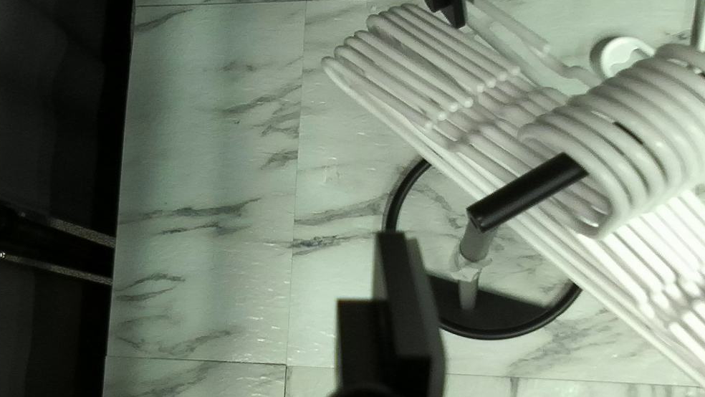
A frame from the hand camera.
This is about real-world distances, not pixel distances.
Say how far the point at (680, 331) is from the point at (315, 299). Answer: Close to 12.8 inches.
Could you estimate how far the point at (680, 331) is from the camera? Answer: That's 13.7 inches.
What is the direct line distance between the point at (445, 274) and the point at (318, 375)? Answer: roughly 5.0 inches
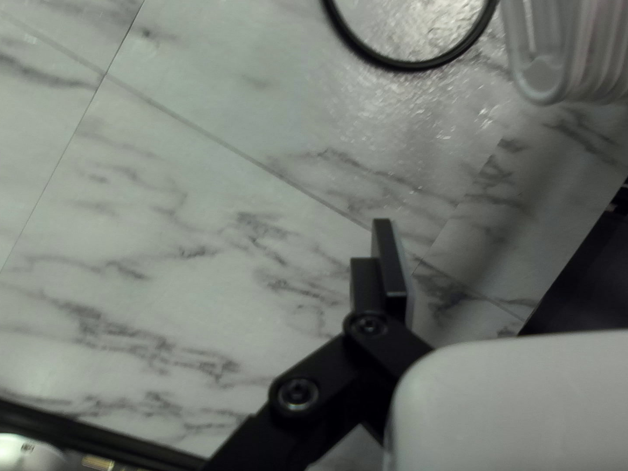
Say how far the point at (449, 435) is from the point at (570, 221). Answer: Close to 19.5 inches.
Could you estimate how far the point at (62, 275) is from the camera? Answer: That's 14.9 inches.
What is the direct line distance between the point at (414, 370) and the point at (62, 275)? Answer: roughly 14.7 inches
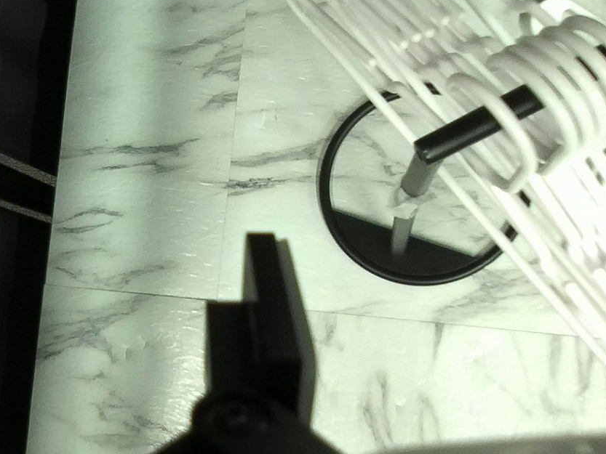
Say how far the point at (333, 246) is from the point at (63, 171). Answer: Close to 9.6 inches.
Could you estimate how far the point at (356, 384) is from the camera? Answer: That's 25.1 inches.
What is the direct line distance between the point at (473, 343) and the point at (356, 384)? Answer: roughly 3.7 inches
